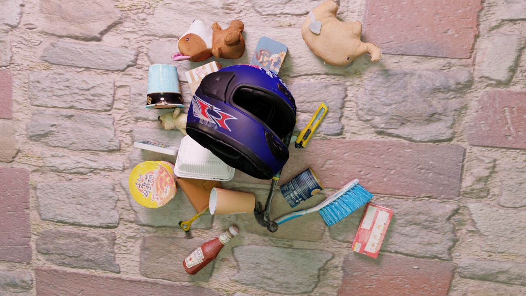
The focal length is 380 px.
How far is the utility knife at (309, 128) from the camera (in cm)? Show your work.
Edge pixels: (325, 103), (296, 148)
Physical span across the view ≈ 15.6 cm
Span in pixels = √((325 − 296)² + (148 − 103)²) = 54 px
Depth = focal length × physical span / span in pixels = 380 × 15.6 / 54 = 109.8 cm
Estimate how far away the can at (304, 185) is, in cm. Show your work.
Edge pixels: (284, 199), (318, 177)
Physical span across the view ≈ 11.6 cm
Span in pixels = √((318 − 284)² + (199 − 177)²) = 40 px
Depth = focal length × physical span / span in pixels = 380 × 11.6 / 40 = 110.2 cm
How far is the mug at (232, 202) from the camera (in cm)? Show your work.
Edge pixels: (209, 201), (255, 201)
Physical span across the view ≈ 13.7 cm
Span in pixels = 255 − 209 = 46 px
Depth = focal length × physical span / span in pixels = 380 × 13.7 / 46 = 113.2 cm
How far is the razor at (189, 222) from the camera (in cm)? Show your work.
Edge pixels: (184, 231), (208, 207)
Physical span across the view ≈ 10.5 cm
Span in pixels = √((208 − 184)² + (231 − 207)²) = 34 px
Depth = focal length × physical span / span in pixels = 380 × 10.5 / 34 = 117.4 cm
